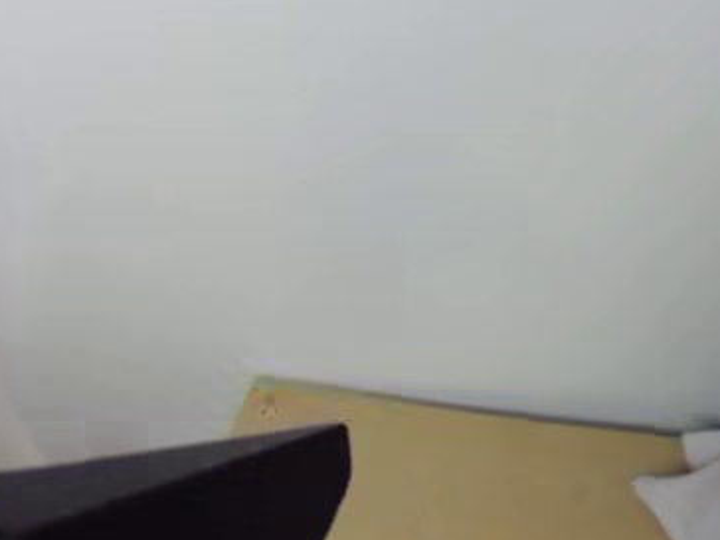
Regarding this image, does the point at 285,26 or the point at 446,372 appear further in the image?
the point at 446,372

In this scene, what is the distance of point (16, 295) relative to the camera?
27.47 inches

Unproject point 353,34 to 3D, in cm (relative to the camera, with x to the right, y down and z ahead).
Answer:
(-1.0, -15.1, 42.8)

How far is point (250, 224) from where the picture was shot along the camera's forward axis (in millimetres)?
546

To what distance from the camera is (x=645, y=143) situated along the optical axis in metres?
0.41

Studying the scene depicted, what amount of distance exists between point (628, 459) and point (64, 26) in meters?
0.58

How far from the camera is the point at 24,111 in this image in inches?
21.41

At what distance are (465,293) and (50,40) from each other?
1.303 feet

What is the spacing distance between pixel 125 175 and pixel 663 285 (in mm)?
443

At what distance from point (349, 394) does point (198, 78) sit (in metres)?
0.31

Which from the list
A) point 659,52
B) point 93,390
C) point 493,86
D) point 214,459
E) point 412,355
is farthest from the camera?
point 93,390

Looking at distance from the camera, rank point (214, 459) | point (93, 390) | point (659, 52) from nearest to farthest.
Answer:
point (214, 459)
point (659, 52)
point (93, 390)

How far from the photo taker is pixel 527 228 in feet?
1.57

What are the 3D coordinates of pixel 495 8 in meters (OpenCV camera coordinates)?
(0.077, -0.160, 0.391)

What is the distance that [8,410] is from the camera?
862mm

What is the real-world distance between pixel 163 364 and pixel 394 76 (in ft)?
1.32

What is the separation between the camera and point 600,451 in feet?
1.79

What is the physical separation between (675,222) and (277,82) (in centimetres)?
29.7

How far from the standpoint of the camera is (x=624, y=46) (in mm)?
382

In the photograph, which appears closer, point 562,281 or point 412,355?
point 562,281

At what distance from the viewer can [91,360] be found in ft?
2.36

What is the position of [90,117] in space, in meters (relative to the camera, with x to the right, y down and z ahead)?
(-0.229, -0.121, 0.527)
